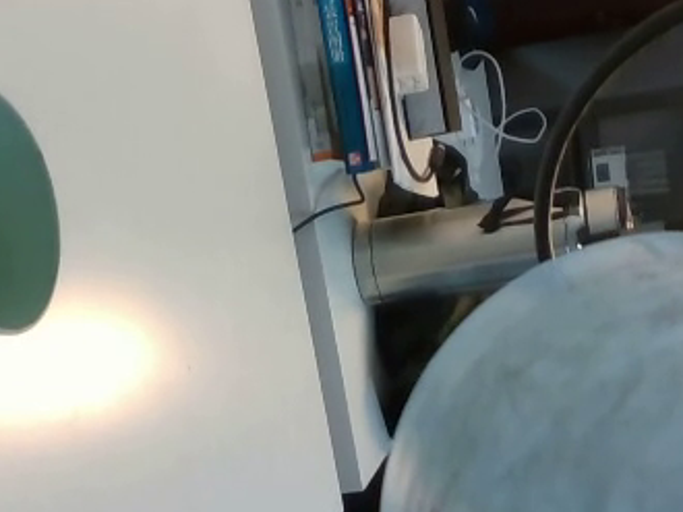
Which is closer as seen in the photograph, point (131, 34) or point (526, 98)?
point (131, 34)

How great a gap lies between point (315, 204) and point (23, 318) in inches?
23.22

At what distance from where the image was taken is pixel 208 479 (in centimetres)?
73.3

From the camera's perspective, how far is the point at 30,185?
0.42 metres

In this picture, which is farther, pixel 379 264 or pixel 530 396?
pixel 379 264

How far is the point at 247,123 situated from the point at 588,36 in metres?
1.74

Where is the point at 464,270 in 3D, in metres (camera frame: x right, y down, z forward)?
(0.105, 0.012, 1.061)

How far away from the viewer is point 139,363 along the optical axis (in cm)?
67.4

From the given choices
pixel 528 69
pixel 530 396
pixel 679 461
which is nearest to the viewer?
pixel 679 461

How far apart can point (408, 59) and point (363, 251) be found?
16.8 cm

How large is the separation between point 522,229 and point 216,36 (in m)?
0.31

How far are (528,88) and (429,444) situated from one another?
247.0cm

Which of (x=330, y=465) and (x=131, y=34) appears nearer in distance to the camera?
(x=131, y=34)

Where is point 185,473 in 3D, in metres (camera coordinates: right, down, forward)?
(-0.089, 0.124, 0.703)

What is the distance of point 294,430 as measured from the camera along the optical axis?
899mm

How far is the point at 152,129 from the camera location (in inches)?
29.44

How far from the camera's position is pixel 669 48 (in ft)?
8.16

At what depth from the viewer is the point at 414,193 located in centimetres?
110.3

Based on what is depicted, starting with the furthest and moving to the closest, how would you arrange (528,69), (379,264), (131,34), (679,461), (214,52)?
(528,69) > (379,264) > (214,52) > (131,34) > (679,461)

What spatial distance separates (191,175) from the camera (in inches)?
31.32

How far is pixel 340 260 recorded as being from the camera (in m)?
1.04

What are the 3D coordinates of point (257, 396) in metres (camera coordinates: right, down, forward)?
(-0.057, 0.095, 0.841)
